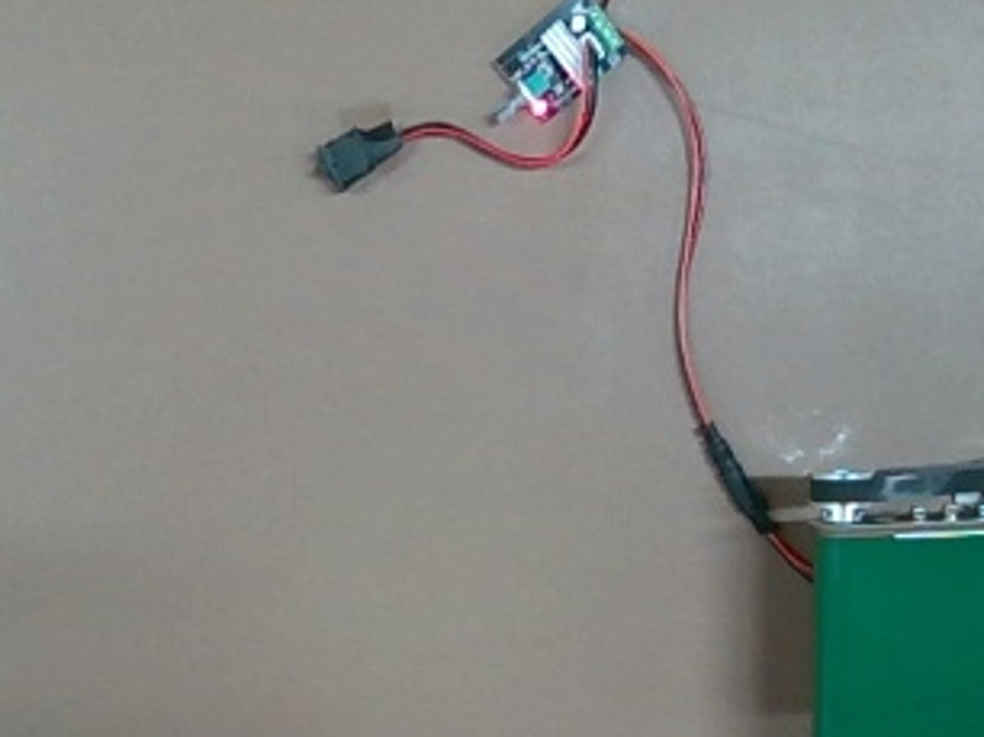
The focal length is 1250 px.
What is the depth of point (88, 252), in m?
0.58
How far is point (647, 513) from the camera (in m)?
0.60
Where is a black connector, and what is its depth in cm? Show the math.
Pixel: (355, 152)
Endpoints: (327, 173), (392, 126)
Size in pixels = √((392 − 327)² + (173 − 126)²) = 80 px
True size ≈ 3.6 cm
Depth = focal length × true size / size in pixels = 1250 × 3.6 / 80 = 56.2 cm
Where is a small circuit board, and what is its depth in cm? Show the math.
Pixel: (570, 49)
Endpoints: (500, 109), (605, 20)
Size in pixels = √((605 − 500)² + (109 − 20)²) = 138 px
True size ≈ 5.9 cm
Depth = focal length × true size / size in pixels = 1250 × 5.9 / 138 = 53.4 cm
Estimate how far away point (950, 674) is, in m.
0.54
